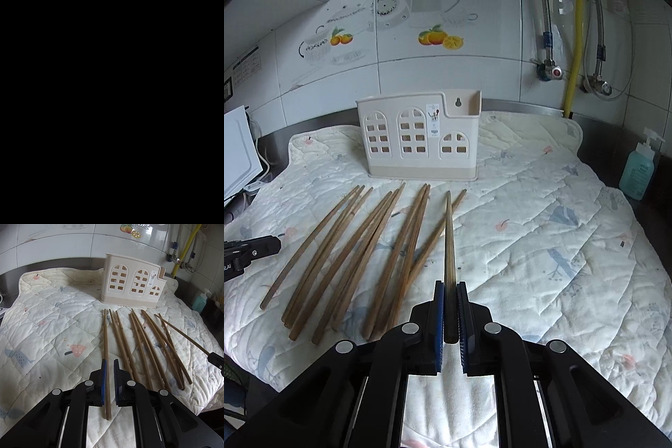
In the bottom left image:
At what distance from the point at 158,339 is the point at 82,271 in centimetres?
34.0

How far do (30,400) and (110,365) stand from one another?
14.4cm

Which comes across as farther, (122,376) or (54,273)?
(54,273)

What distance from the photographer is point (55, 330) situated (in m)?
0.195

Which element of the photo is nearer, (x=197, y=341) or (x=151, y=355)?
(x=151, y=355)

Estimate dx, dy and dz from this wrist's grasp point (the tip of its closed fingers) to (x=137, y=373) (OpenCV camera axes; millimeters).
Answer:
(43, 28, 34)

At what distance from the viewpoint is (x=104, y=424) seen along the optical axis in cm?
10.4

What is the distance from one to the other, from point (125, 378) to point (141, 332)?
0.159 metres

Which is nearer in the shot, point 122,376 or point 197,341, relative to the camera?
point 122,376

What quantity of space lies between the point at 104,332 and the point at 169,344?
14.7cm

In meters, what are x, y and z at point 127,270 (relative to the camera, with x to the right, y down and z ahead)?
(0.039, -0.164, 0.231)

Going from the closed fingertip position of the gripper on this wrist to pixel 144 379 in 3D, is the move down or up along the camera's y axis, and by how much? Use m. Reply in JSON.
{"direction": "down", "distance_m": 0.038}

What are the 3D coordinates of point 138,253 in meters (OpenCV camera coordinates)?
(0.118, -0.367, 0.357)

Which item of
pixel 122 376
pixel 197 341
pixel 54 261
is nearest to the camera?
pixel 122 376

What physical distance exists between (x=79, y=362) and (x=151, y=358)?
130mm

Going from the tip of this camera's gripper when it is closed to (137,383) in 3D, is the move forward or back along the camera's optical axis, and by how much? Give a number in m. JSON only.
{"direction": "back", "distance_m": 0.053}

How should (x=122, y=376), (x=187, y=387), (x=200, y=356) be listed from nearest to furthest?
(x=122, y=376) → (x=187, y=387) → (x=200, y=356)

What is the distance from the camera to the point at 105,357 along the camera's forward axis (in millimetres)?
176

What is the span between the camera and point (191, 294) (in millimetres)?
521

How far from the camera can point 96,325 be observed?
0.227 meters

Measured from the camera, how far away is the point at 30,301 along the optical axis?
256mm

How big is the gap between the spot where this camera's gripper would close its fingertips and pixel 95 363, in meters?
0.046

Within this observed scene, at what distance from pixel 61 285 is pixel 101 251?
0.213 m

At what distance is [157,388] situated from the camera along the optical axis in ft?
0.491

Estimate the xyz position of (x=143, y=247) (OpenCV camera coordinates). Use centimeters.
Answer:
(14.0, -39.2, 33.7)

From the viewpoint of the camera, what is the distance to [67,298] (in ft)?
0.939

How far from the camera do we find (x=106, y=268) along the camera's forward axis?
0.746 feet
